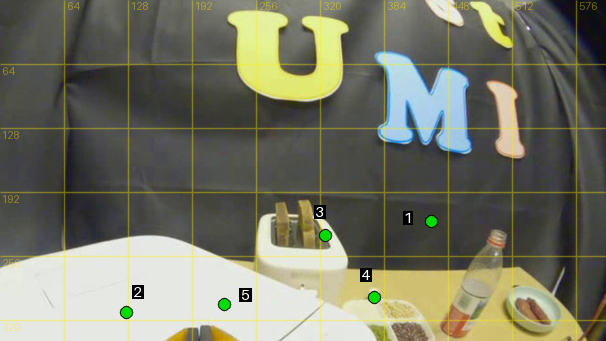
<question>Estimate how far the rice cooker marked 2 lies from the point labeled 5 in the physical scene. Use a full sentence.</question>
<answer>The straight-line distance between the point labeled 5 and the rice cooker marked 2 is 0.084 m.</answer>
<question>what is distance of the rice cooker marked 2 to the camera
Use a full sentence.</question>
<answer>In this image, the depth of the rice cooker marked 2 is roughly 0.174 m.</answer>
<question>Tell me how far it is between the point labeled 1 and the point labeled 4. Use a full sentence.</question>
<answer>Going straight from the point labeled 1 to the point labeled 4 covers 0.475 m.</answer>
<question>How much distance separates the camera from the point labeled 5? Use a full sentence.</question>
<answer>Looking through the camera, the point labeled 5 is about 0.199 m away.</answer>
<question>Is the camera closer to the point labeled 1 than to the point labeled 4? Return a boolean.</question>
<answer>False</answer>
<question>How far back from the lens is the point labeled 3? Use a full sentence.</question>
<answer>From where the picture was taken, the point labeled 3 is about 0.432 m away.</answer>
